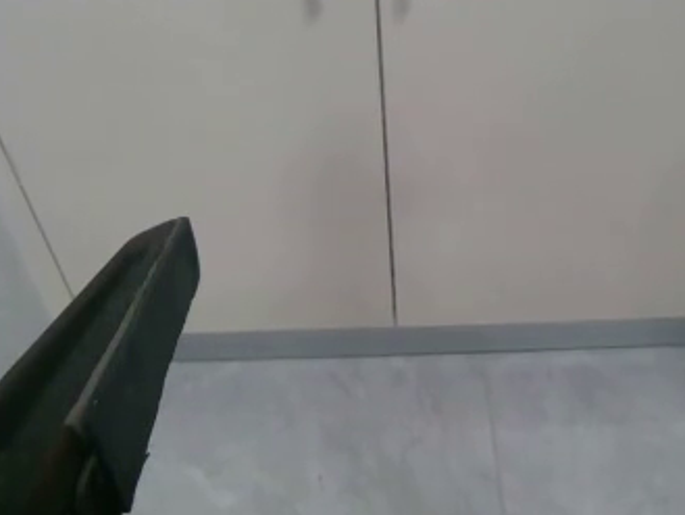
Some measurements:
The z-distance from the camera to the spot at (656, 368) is 97 cm.
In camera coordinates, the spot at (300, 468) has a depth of 92 cm.
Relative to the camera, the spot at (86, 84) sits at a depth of 71 cm.
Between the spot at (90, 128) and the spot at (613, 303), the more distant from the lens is the spot at (613, 303).
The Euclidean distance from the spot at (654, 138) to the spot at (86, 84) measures 60 cm.
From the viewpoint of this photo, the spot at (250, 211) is 81 cm away.
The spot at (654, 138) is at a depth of 72 cm.
